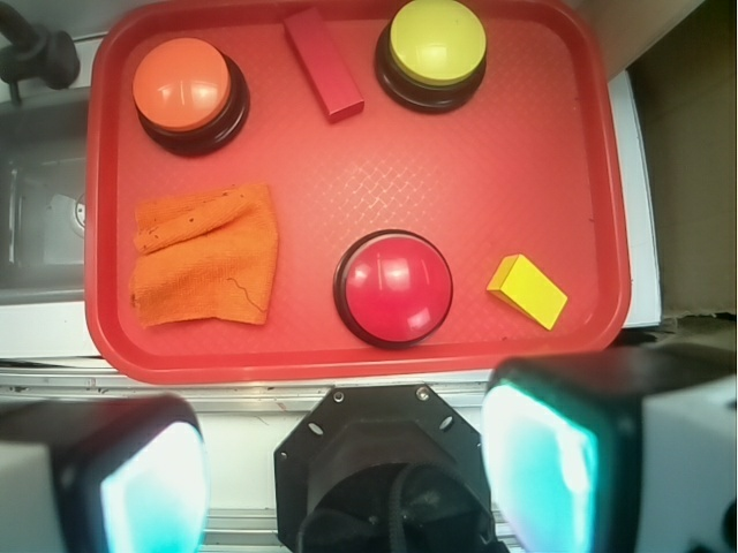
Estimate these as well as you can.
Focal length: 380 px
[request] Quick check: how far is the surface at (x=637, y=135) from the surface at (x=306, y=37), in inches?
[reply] about 11.2 inches
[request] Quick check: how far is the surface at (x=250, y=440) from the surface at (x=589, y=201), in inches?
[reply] about 12.6 inches
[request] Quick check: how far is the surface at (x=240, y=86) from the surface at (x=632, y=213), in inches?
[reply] about 12.9 inches
